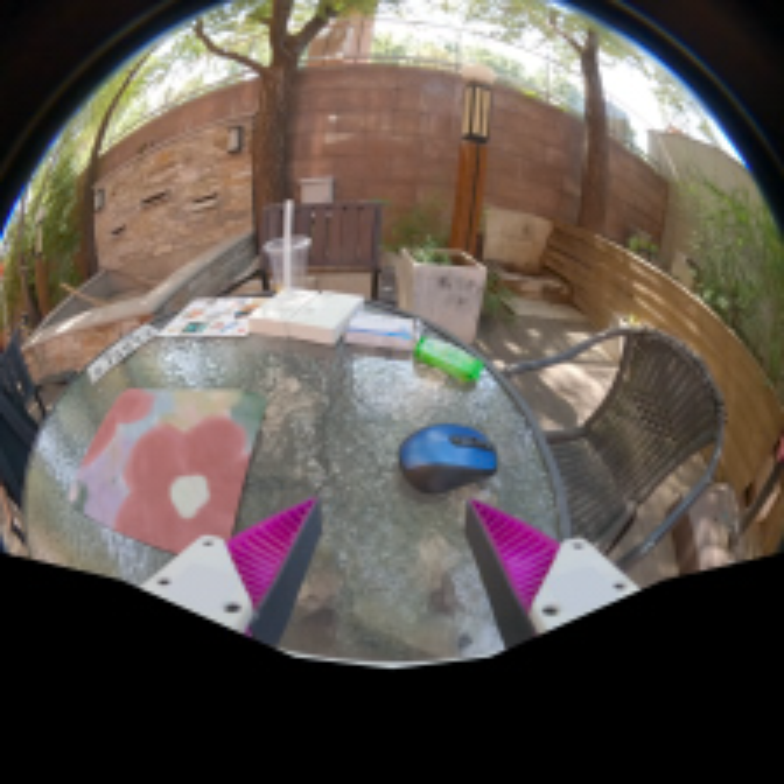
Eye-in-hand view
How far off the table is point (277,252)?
It's 9.7 cm up.
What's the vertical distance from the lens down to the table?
The camera is at 23.2 cm.
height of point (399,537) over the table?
Its height is 0.0 cm.
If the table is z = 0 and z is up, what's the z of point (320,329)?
It's 2.1 cm up.
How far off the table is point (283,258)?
Its height is 8.4 cm.
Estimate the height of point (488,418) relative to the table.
Its height is 0.0 cm.
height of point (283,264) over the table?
It's 7.2 cm up.
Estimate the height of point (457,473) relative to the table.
It's 1.8 cm up.
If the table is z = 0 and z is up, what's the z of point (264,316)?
Its height is 2.7 cm.
